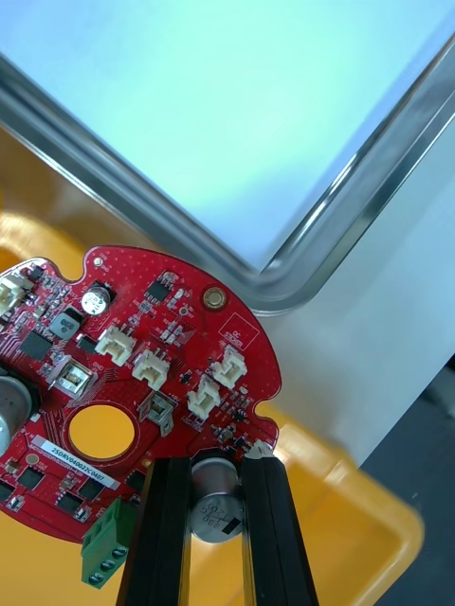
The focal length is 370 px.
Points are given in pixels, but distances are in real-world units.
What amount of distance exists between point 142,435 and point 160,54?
199 mm

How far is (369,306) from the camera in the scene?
26.6 cm

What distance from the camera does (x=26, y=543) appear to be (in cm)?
24.2

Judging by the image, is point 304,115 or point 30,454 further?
point 304,115

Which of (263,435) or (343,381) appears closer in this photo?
(263,435)

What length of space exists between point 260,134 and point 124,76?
0.083m

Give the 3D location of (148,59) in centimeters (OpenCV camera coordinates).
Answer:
(-3.9, -13.0, 20.4)

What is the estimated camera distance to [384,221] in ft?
0.835

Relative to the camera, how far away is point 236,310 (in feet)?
0.339

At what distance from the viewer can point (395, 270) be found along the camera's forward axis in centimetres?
26.4

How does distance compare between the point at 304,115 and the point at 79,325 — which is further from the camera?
the point at 304,115

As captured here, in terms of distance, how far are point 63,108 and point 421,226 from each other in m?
0.241

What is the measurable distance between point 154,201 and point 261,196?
66 millimetres

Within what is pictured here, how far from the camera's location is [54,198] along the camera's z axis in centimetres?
21.2

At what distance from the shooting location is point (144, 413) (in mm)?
108

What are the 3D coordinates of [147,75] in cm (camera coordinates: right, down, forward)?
(-4.0, -12.2, 20.5)

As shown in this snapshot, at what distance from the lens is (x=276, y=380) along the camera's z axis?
4.33 inches

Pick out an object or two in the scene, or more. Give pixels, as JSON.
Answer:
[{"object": "circuit board", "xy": [142, 379]}]
